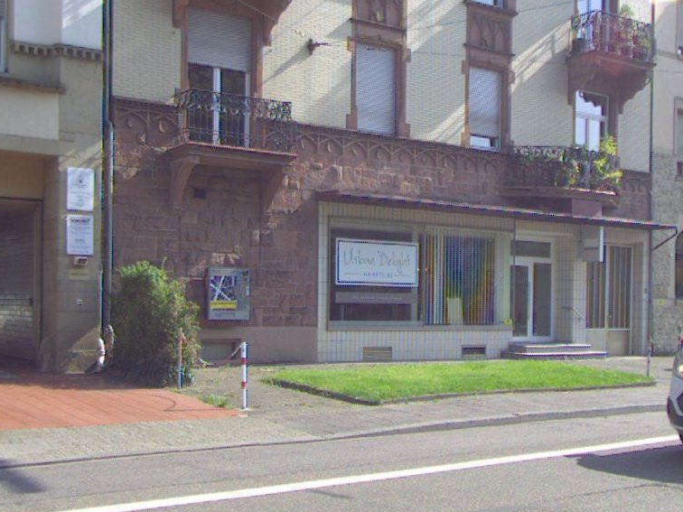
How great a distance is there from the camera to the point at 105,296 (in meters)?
16.4

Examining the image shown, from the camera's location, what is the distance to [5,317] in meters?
20.6

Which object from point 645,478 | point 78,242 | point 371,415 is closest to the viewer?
point 645,478

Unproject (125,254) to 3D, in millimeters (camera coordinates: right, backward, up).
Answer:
(-4231, -17182, 33)

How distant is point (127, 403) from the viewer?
1192 cm

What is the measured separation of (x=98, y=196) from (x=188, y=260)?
2221 mm

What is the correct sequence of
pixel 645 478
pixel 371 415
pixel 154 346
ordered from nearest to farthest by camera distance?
pixel 645 478 → pixel 371 415 → pixel 154 346

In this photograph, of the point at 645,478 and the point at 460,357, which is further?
the point at 460,357

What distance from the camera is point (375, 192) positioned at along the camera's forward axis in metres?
19.5

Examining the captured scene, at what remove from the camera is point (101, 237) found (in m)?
16.8

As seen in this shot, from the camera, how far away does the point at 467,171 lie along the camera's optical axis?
22446 mm

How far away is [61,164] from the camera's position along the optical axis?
16.3 meters

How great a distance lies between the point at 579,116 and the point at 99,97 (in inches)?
549

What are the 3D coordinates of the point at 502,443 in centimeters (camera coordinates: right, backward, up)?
(177, -978, -199)

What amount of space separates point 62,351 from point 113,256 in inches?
80.2

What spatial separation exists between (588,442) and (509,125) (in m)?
14.4

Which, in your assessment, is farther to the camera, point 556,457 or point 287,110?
point 287,110

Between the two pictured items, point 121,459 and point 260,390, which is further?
point 260,390

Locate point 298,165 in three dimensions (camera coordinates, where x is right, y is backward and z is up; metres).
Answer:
(-0.96, -19.65, 1.90)

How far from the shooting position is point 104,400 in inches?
475

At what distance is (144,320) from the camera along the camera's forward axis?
15040 millimetres

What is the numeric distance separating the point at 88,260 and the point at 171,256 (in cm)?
177

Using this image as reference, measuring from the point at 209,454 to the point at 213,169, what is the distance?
10257 mm
